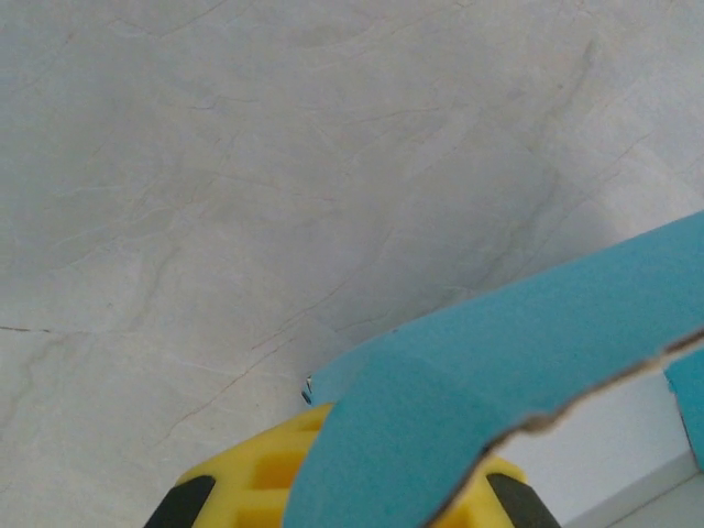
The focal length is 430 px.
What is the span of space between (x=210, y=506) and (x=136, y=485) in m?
0.151

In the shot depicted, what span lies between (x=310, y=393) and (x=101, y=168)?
136 mm

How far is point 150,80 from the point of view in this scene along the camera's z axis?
19.6 cm

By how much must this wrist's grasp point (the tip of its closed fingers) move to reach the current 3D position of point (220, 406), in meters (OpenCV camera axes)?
(-0.056, 0.027, 0.096)

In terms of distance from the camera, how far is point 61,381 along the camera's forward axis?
17.3 centimetres

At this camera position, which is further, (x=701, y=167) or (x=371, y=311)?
(x=701, y=167)

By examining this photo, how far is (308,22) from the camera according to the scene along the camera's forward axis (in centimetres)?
22.1

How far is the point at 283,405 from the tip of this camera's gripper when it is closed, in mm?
111

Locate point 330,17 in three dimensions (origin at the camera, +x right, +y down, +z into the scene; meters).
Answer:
(-0.008, -0.130, 0.225)

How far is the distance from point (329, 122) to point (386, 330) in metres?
0.108

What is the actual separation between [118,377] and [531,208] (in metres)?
0.227

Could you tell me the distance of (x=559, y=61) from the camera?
0.264m

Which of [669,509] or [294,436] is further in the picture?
[669,509]

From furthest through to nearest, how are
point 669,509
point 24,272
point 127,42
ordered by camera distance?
point 669,509 → point 127,42 → point 24,272

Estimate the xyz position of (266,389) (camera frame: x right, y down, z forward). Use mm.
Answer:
(-36, 56, 195)

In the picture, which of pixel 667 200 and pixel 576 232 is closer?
pixel 576 232

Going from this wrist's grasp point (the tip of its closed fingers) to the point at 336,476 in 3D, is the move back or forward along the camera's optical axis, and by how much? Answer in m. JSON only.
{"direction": "back", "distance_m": 0.030}

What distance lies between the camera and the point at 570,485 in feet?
0.757

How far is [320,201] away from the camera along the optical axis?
0.212m

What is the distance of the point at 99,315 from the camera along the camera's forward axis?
0.590ft

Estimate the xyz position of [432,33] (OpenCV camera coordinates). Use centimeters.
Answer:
(4.9, -13.0, 24.1)

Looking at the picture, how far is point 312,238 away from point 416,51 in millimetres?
121

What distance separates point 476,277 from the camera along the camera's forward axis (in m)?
0.231

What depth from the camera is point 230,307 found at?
195 mm

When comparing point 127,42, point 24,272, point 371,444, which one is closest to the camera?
point 371,444

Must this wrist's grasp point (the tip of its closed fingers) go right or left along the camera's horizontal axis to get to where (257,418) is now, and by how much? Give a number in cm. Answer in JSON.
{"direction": "left", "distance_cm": 4.0}
